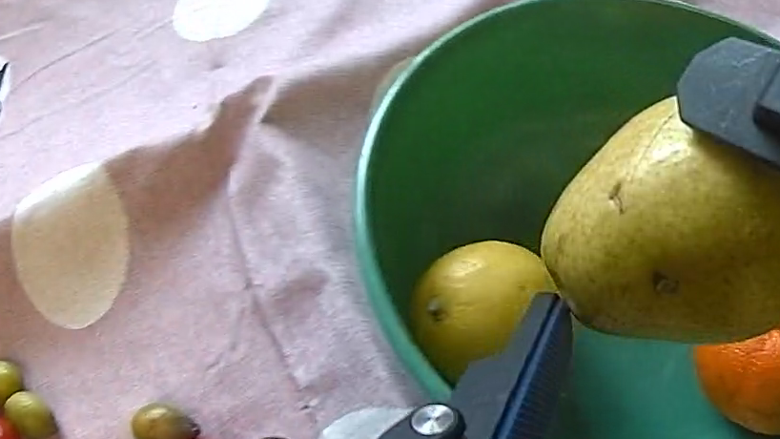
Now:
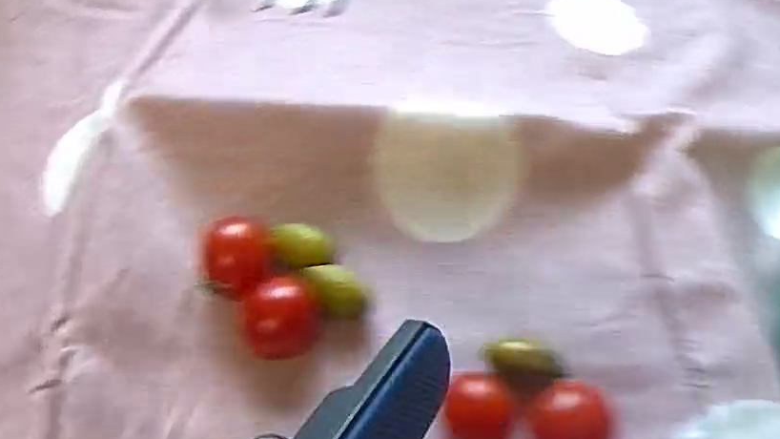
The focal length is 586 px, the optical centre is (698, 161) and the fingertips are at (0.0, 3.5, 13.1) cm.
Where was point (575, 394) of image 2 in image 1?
out of view
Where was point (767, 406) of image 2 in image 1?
[371, 415]
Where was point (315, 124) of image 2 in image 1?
out of view
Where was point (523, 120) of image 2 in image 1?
[112, 165]
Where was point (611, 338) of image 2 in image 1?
[232, 372]
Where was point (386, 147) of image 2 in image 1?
[23, 253]
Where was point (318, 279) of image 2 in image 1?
[12, 409]
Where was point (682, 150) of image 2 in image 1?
[262, 120]
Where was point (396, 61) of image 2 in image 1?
[36, 151]
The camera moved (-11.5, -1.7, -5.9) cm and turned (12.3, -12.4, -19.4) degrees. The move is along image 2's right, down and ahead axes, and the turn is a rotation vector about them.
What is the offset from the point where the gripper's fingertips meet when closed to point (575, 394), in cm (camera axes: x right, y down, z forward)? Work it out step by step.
Same point in image 1: out of view, so can't triangulate
Estimated depth ≈ 18.8 cm
Right of the camera ≈ -4.3 cm
Down from the camera ≈ 8.1 cm
From the fingertips = (right, down, depth) − fingertips = (-4.3, 8.1, 18.8) − (0.0, 3.5, 13.1) = (-4.3, 4.6, 5.7) cm
Would the fingertips close on that exact spot? no
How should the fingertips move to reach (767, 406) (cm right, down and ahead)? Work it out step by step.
Same point in image 1: (371, 415)
Lens distortion: too large to triangulate
Estimated depth ≈ 20.7 cm
Right of the camera ≈ 2.6 cm
Down from the camera ≈ 9.3 cm
From the fingertips = (right, down, depth) − fingertips = (2.6, 9.3, 20.7) − (0.0, 3.5, 13.1) = (2.6, 5.8, 7.6) cm
Would the fingertips close on that exact spot? no
